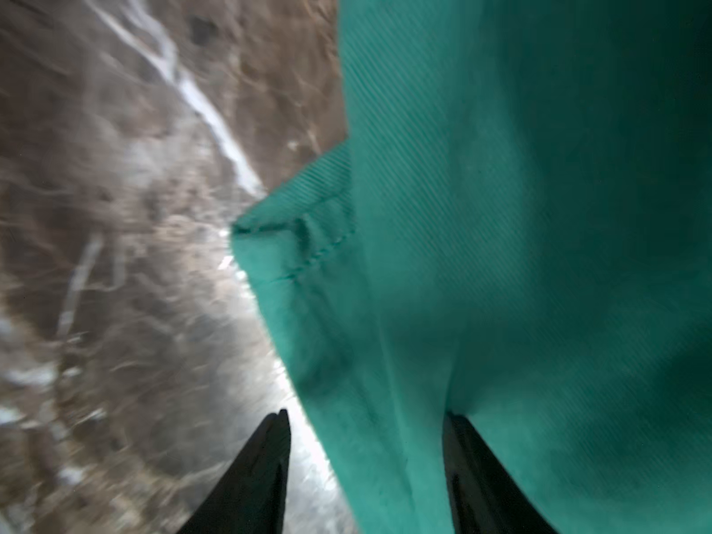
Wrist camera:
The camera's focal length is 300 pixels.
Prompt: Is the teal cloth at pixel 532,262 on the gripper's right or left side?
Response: right

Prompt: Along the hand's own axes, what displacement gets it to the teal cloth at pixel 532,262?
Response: Right: 4.7 cm, up: 4.7 cm and forward: 1.7 cm

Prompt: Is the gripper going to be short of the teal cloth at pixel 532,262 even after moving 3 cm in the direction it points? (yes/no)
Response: No

